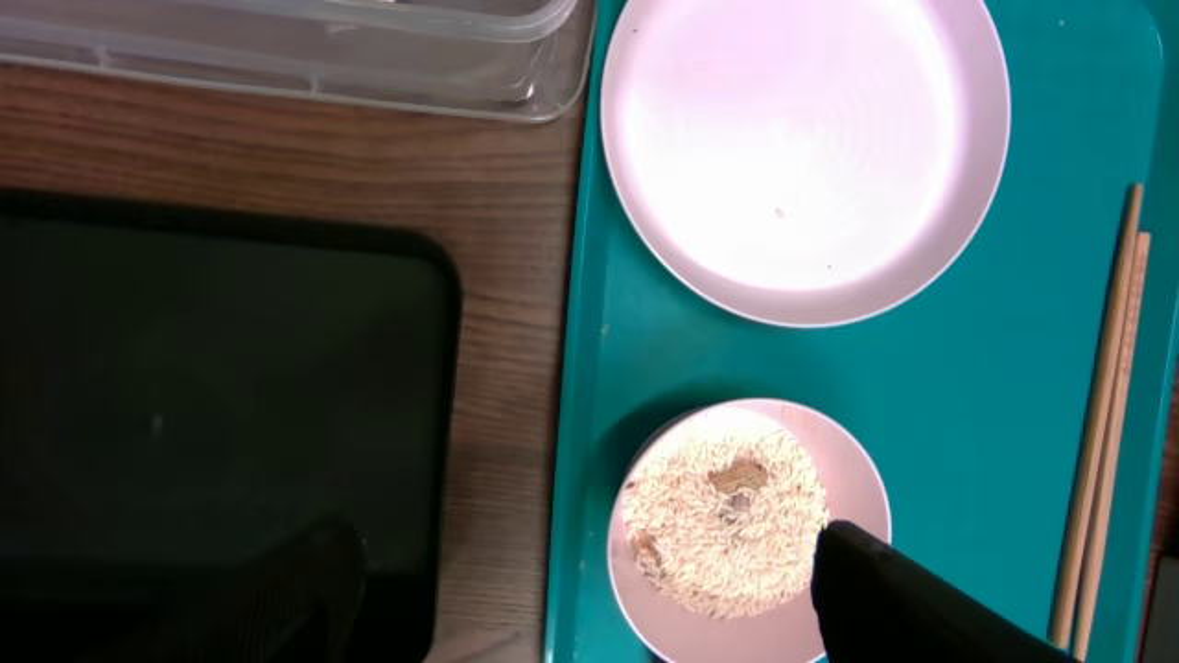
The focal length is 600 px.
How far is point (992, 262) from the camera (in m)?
0.29
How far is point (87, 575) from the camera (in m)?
0.26
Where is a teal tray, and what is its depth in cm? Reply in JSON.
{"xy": [951, 378], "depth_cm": 29.6}
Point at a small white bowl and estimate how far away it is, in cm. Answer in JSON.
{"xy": [776, 636], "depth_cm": 26.4}
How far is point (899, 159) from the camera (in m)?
0.28
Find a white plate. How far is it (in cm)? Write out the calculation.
Location: (807, 113)
Endpoints: (608, 162), (1003, 162)
Span in the image = 1003 - 608 = 395 px
Physical span: about 18.0 cm
Distance = focal length * physical span / span in the image = 600 * 18.0 / 395 = 27.3 cm
